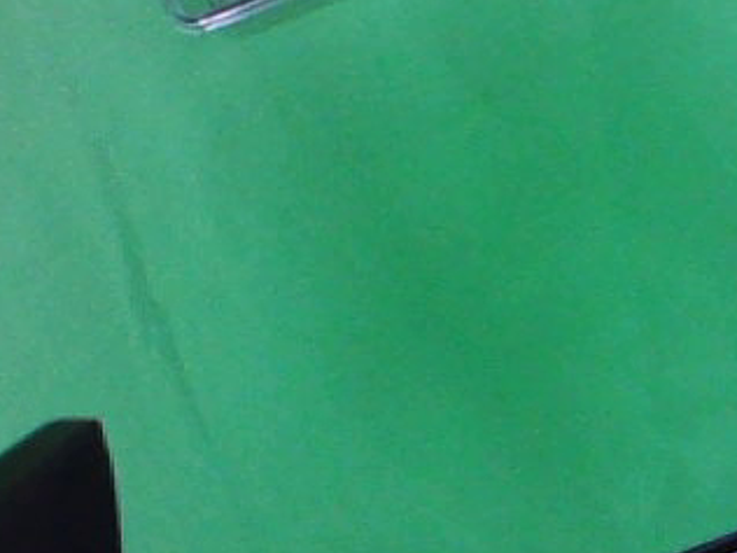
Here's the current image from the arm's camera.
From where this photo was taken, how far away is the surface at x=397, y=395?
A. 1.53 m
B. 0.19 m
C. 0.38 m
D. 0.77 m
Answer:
C. 0.38 m
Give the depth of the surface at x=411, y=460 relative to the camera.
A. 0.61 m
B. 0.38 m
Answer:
B. 0.38 m
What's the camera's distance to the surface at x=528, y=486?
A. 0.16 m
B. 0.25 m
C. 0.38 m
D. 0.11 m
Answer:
C. 0.38 m
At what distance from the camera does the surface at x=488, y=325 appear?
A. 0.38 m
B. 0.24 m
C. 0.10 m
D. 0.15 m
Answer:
A. 0.38 m
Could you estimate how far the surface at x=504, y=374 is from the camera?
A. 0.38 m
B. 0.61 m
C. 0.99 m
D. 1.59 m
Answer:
A. 0.38 m
